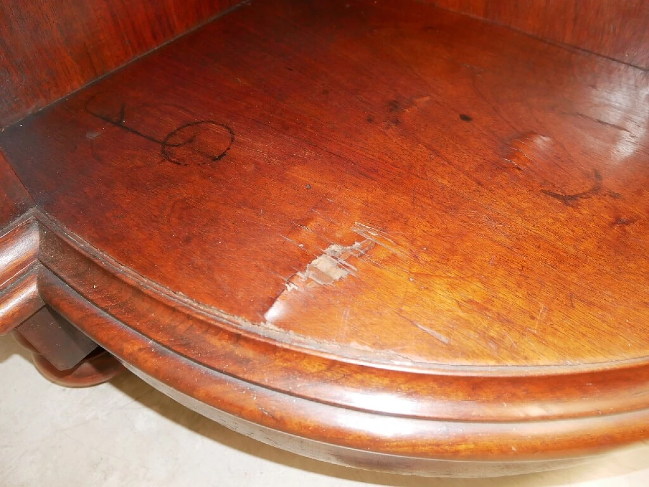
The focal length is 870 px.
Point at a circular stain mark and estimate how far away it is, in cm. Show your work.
Pixel: (197, 143)
Opposite edges: (160, 150), (233, 136)
Size in the image = √((233 − 160)² + (150 − 136)²) = 74 px
Real size ≈ 6.9 cm
Distance = focal length × real size ÷ size in the image = 870 × 6.9 ÷ 74 = 81.1 cm
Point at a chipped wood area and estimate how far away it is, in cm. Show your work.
Pixel: (337, 260)
Opposite edges: (287, 290), (380, 234)
Size in the image = √((380 − 287)² + (290 − 234)²) = 109 px
Real size ≈ 8.7 cm
Distance = focal length × real size ÷ size in the image = 870 × 8.7 ÷ 109 = 69.4 cm
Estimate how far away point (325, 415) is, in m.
0.645
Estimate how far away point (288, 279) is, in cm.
68.8
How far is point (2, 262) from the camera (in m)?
0.746
